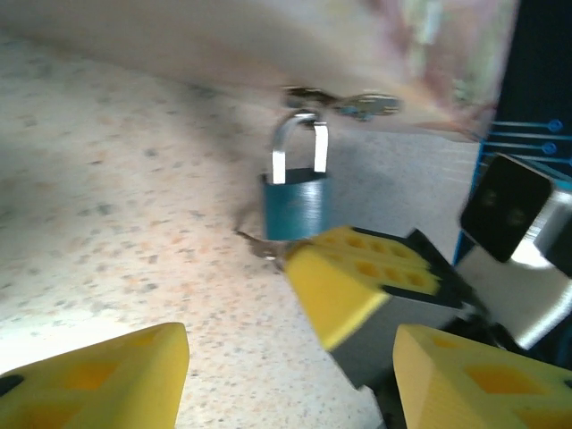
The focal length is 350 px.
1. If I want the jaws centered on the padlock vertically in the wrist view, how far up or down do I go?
up 0.9 inches
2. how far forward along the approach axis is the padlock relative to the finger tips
~1.8 inches
